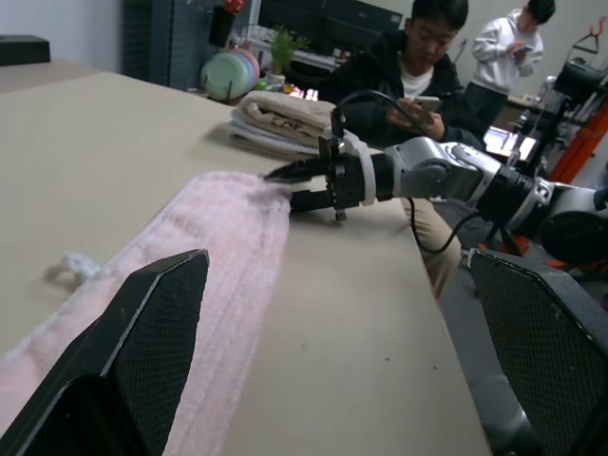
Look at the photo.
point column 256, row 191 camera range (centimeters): 42.8
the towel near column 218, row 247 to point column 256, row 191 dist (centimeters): 12.2
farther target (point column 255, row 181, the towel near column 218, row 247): point column 255, row 181
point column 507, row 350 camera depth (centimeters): 8.2
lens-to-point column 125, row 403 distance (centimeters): 6.0
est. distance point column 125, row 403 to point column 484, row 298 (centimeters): 8.1
